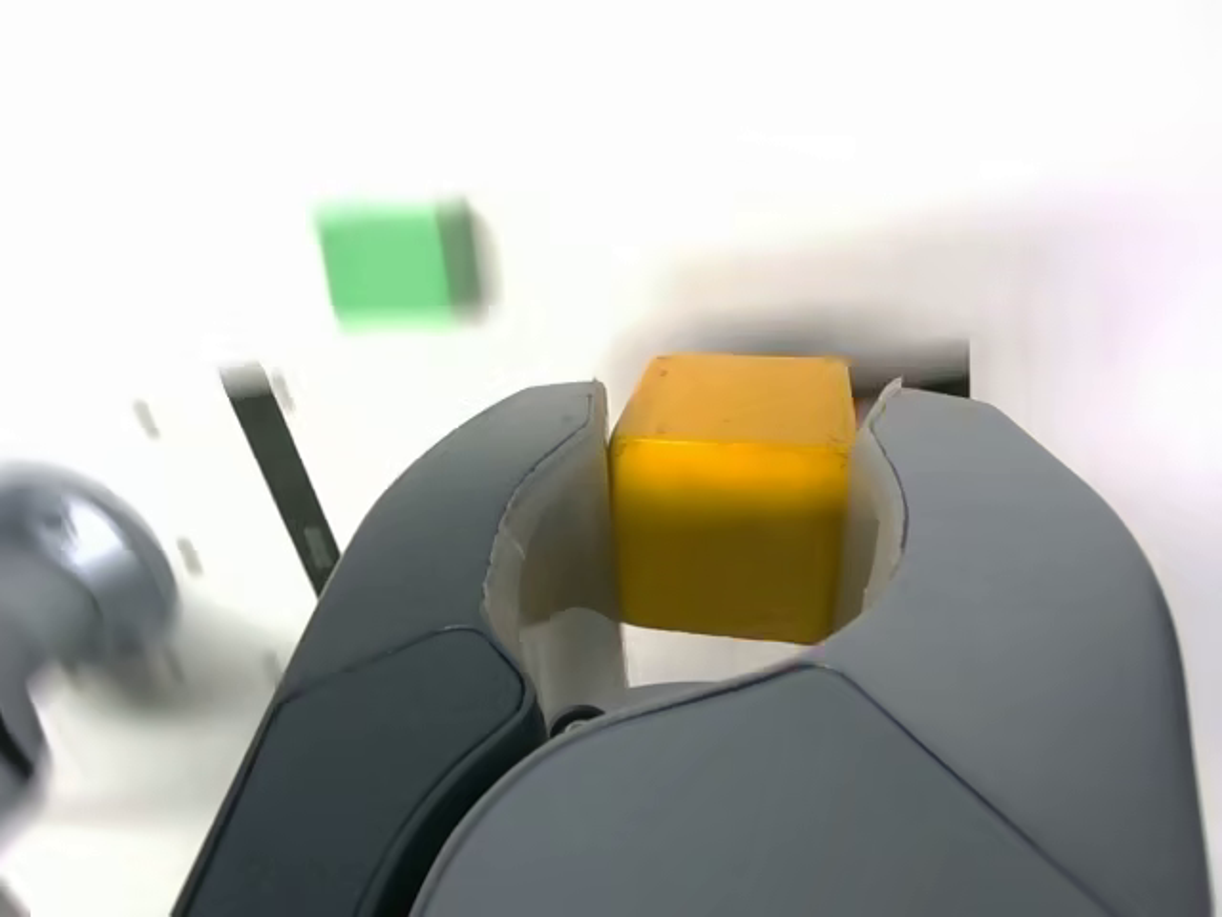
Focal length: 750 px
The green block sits 23.6 cm from the camera.
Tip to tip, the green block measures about 5.2 cm.
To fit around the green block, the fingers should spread 3.6 cm.
